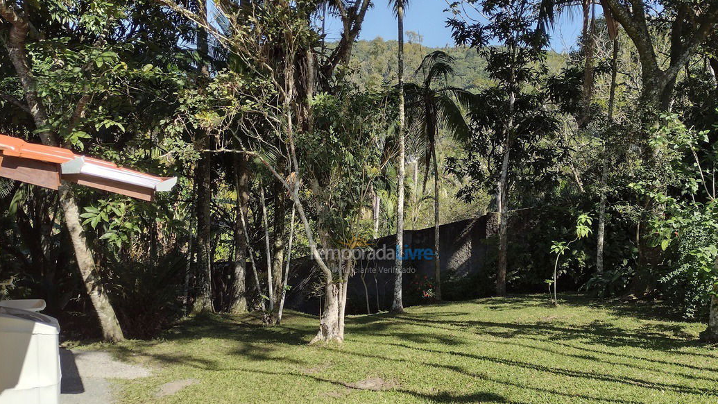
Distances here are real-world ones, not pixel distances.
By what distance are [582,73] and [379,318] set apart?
8.45 metres

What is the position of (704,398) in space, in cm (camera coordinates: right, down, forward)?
(332, 188, 539)

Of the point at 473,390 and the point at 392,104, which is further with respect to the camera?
the point at 392,104

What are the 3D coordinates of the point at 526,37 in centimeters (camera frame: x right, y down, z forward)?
(428, -421, 1468)

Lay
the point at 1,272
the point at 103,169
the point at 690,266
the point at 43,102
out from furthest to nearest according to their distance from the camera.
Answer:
the point at 1,272 → the point at 43,102 → the point at 690,266 → the point at 103,169

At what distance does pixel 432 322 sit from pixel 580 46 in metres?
13.2

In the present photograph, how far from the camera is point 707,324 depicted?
9.09 m

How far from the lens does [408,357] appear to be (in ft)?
25.5

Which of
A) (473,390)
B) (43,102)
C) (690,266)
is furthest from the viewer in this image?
(43,102)

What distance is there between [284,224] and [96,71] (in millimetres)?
6077

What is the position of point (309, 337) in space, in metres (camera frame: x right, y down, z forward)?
(-0.85, 2.32, 9.82)

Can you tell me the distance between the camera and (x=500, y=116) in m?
15.4

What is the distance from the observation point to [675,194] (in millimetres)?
12594

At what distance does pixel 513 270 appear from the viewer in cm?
1567

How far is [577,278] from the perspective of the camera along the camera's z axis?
48.3ft

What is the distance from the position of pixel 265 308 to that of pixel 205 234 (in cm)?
231

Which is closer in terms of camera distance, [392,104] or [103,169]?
[103,169]

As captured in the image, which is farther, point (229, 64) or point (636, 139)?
point (636, 139)

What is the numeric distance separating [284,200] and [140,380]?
21.6 ft

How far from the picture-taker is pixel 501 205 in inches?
587

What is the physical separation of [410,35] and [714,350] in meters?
13.8

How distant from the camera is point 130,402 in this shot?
608 cm

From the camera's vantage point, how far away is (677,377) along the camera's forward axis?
620 cm
